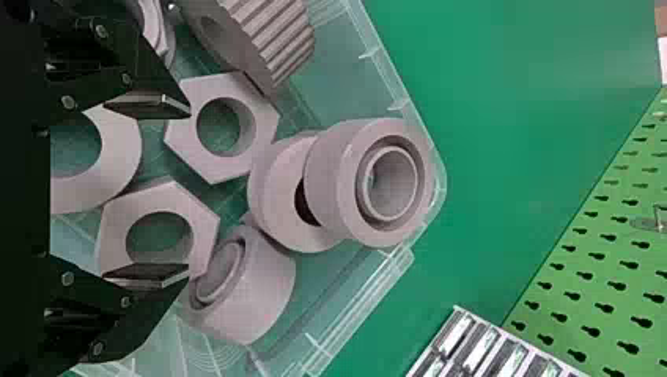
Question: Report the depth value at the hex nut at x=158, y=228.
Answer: 317 millimeters

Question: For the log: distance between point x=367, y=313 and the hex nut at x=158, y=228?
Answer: 207 millimeters

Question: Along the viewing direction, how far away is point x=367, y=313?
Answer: 287 millimeters

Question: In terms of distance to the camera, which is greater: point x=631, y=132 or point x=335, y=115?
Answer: Point x=631, y=132

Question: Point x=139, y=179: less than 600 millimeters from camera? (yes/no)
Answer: Yes

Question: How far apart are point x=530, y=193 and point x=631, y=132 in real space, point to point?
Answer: 414 millimeters

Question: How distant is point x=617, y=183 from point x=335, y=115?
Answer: 727 millimeters

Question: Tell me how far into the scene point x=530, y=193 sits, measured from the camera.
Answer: 631 millimeters

